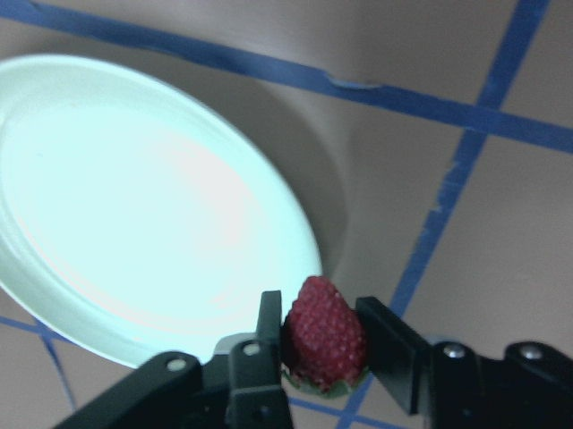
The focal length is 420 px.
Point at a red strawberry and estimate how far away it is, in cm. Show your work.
Pixel: (322, 335)
Opposite edges: (324, 277), (324, 392)
Span in the image = 392 − 277 = 115 px
Real span ≈ 3.8 cm
Depth = focal length × real span / span in the image = 420 × 3.8 / 115 = 13.9 cm
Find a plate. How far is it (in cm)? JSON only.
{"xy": [116, 214], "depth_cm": 22.2}
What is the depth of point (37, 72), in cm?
16.9
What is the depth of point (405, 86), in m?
0.16
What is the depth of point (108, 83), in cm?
16.6
